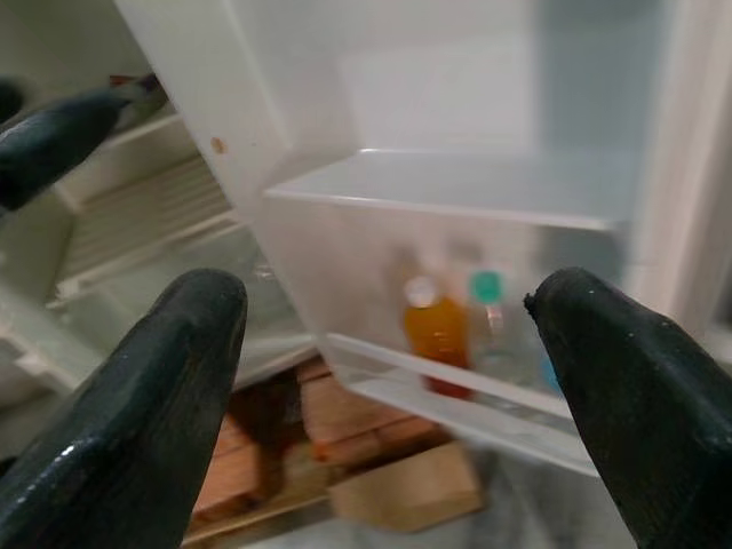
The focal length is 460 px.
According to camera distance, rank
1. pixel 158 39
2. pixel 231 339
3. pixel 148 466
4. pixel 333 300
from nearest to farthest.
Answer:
pixel 148 466 < pixel 231 339 < pixel 158 39 < pixel 333 300

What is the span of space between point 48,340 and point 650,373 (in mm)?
792

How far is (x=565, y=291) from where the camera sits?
0.09 metres

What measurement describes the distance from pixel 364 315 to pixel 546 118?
1.124 ft

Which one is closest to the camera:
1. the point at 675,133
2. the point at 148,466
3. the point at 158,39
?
the point at 148,466

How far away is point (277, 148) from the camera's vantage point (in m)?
0.43

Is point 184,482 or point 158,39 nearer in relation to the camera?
point 184,482

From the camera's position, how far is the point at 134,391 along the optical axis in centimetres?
6.1

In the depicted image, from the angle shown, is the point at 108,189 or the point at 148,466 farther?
the point at 108,189

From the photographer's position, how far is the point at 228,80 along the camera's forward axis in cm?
38.4

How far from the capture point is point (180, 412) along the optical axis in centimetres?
6.8

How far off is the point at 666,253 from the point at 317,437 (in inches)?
23.72

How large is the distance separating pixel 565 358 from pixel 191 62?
1.203ft

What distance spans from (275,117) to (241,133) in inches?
1.28

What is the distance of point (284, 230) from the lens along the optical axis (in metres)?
0.46

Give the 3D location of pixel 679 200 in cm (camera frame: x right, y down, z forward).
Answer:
(15.1, -3.2, 22.3)

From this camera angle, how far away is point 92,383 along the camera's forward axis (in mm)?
64

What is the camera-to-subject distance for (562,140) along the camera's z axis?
0.946 ft

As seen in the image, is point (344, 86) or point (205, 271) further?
point (344, 86)

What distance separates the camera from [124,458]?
0.192 ft

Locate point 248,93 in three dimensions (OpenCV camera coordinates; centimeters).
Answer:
(-10.0, -14.9, 39.7)

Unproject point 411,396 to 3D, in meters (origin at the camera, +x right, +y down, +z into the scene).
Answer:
(0.054, 0.155, 0.561)
